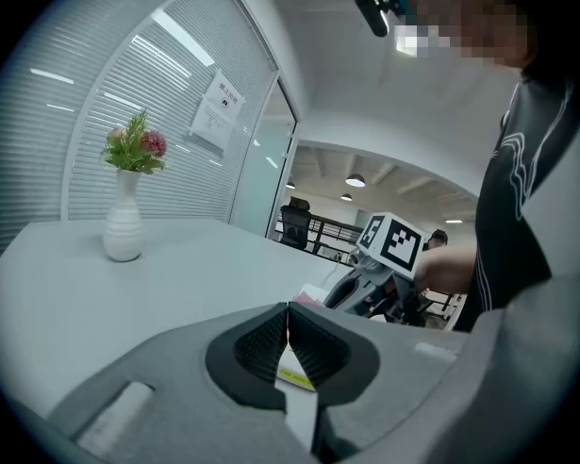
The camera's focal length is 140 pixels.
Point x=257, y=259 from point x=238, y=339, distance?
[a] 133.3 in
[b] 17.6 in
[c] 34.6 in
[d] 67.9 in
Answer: [b] 17.6 in
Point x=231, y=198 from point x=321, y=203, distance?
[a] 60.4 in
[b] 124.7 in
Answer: [b] 124.7 in
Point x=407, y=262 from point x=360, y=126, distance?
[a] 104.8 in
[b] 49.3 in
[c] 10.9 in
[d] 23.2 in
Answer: [a] 104.8 in
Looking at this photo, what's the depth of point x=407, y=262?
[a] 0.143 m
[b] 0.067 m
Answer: [a] 0.143 m
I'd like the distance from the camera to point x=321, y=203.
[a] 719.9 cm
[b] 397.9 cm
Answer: [b] 397.9 cm
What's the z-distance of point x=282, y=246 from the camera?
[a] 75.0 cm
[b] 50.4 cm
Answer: [a] 75.0 cm
